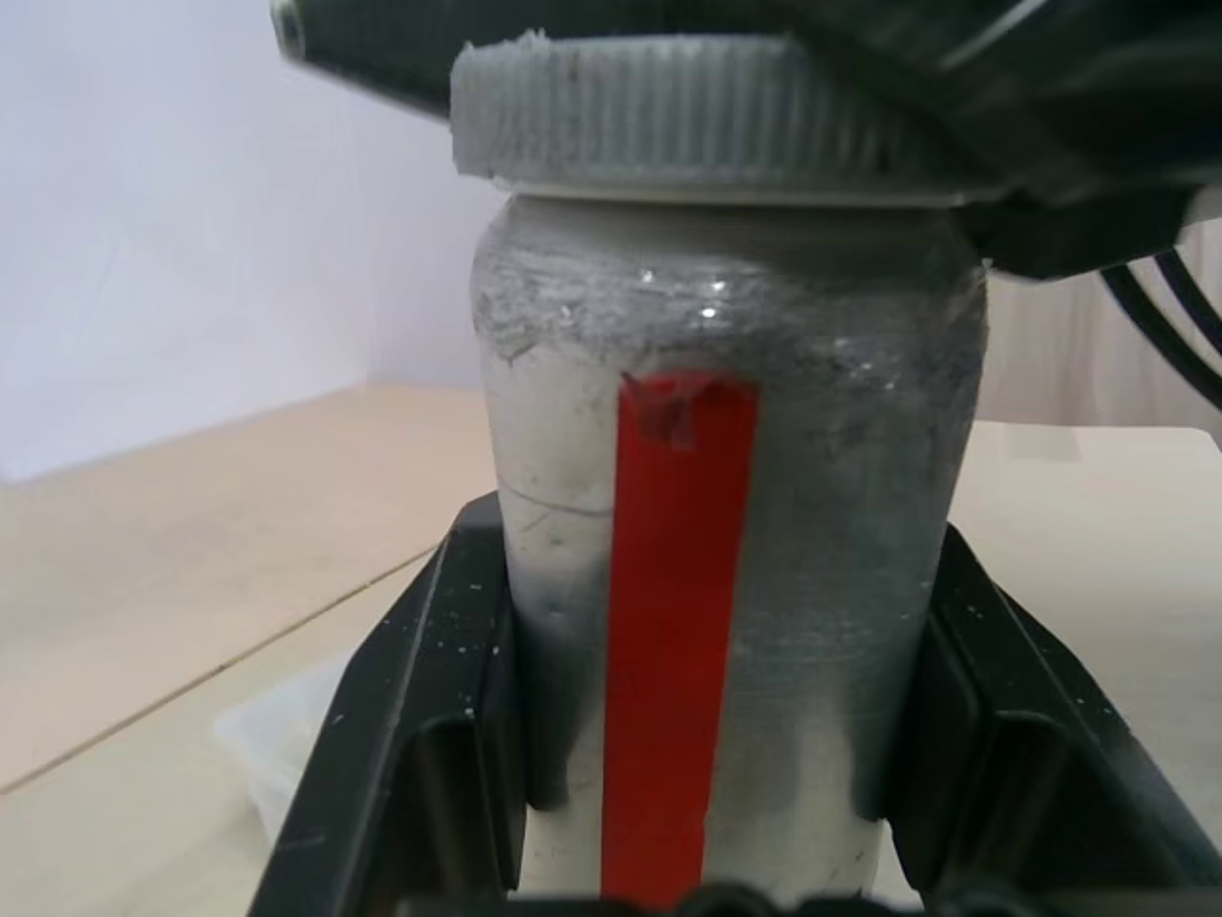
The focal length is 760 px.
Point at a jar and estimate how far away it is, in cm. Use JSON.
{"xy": [732, 381], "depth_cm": 5.4}
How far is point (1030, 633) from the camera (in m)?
0.066
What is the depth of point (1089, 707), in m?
0.060
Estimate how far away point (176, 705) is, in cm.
29.4
